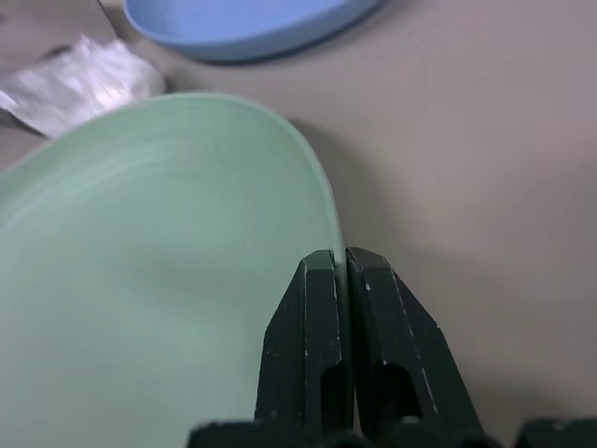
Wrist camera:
Q1. Along the viewing direction, how far away is the surface at column 216, row 358? Reply in plain English.
A1. The camera is 113 mm from the surface at column 216, row 358.

Q2. Give me the range from the camera to the surface at column 201, row 308. Reply in plain English.
A2. I'd say 123 mm.

Q3. Which is closest to the camera between the surface at column 137, row 89 and the surface at column 382, row 78? Reply in plain English.
A3. Pretty sure it's the surface at column 382, row 78.

Q4. So how far away from us is the surface at column 435, row 157 in this picture? Reply in plain English.
A4. That's 131 mm.

Q5. Estimate depth: the surface at column 251, row 67. Reply in plain English.
A5. Around 184 mm.

Q6. Depth to the surface at column 359, row 424, please. Reply in plain English.
A6. It's about 73 mm away.

